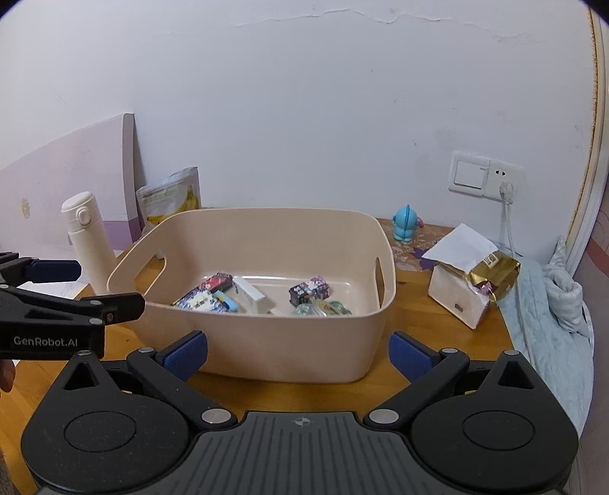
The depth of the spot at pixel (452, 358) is 84 mm.
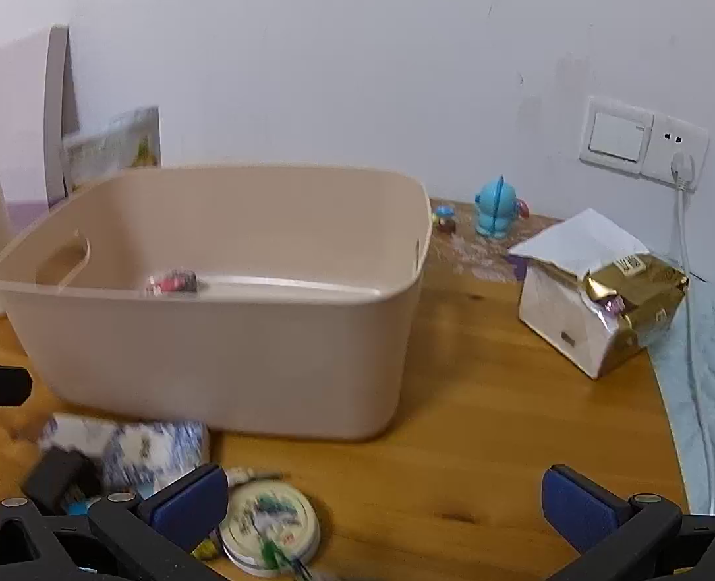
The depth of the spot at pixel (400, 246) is 410 mm.
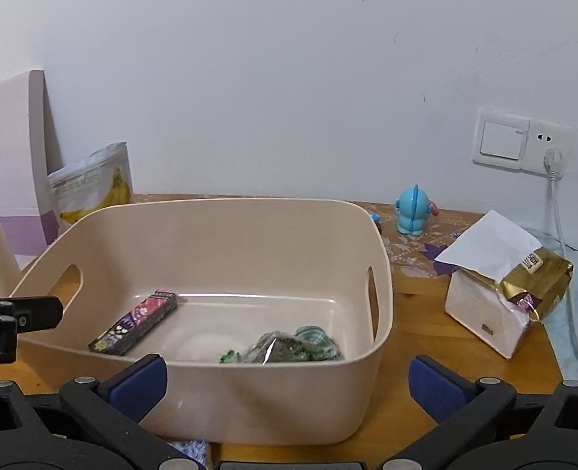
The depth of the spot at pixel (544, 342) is 333 mm.
